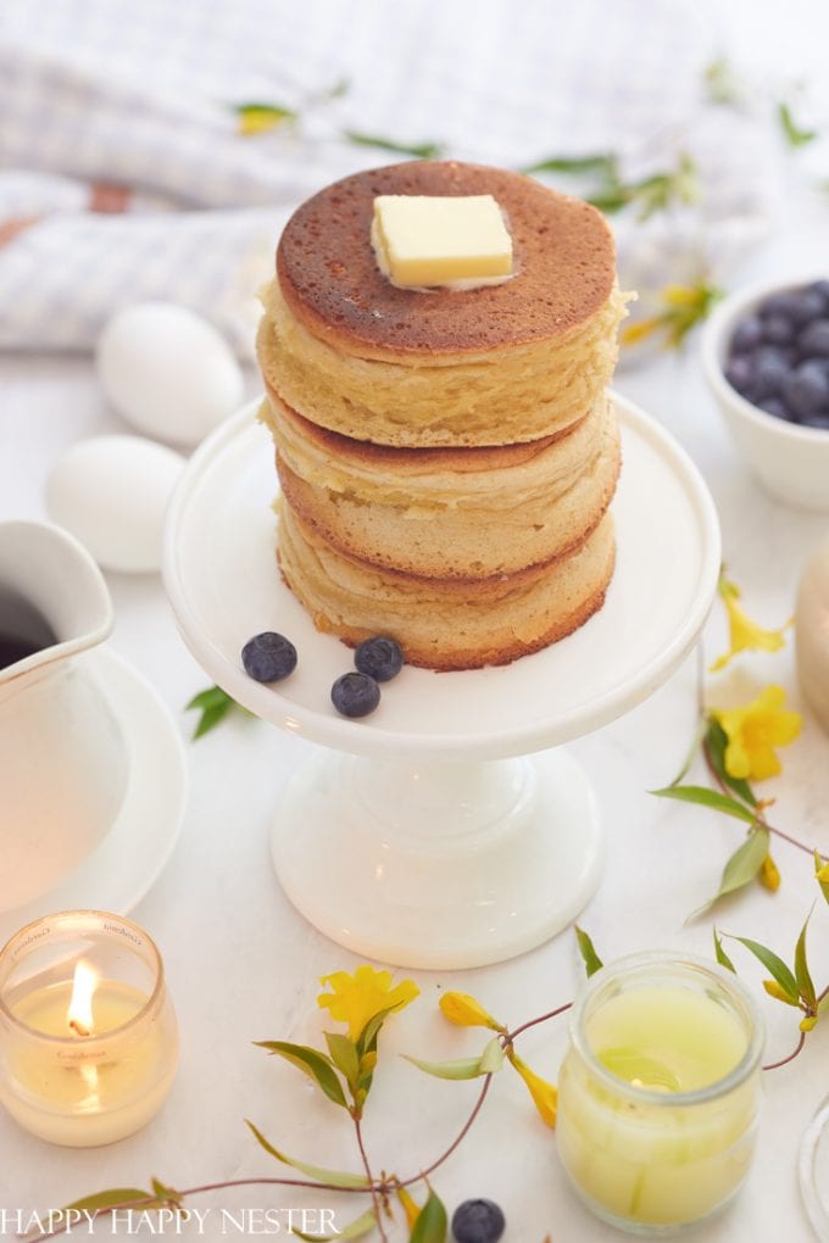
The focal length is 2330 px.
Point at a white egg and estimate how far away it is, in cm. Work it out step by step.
Position in the image: (168, 372)
Edge pixels: (110, 322), (224, 418)
Size in pixels = √((224 − 110)² + (418 − 322)²) = 149 px
Real size ≈ 5.7 cm
Depth = focal length × real size ÷ size in pixels = 2330 × 5.7 ÷ 149 = 89.1 cm
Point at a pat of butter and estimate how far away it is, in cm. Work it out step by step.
Position in the image: (440, 239)
Edge pixels: (372, 233), (511, 246)
Size in pixels = √((511 − 372)² + (246 − 233)²) = 140 px
Real size ≈ 3.8 cm
Depth = focal length × real size ÷ size in pixels = 2330 × 3.8 ÷ 140 = 63.2 cm
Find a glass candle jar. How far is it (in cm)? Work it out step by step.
Position in the image: (658, 1091)
Edge pixels: (644, 1232), (674, 956)
Size in pixels = √((674 − 644)² + (1232 − 956)²) = 278 px
Real size ≈ 7.7 cm
Depth = focal length × real size ÷ size in pixels = 2330 × 7.7 ÷ 278 = 64.5 cm
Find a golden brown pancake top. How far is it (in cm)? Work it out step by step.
Position in the image: (443, 315)
Edge pixels: (276, 269), (615, 262)
Size in pixels = √((615 − 276)² + (269 − 262)²) = 339 px
Real size ≈ 9.3 cm
Depth = focal length × real size ÷ size in pixels = 2330 × 9.3 ÷ 339 = 63.9 cm
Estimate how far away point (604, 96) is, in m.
1.030
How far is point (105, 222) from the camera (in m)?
0.976
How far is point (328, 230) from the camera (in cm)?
65.4
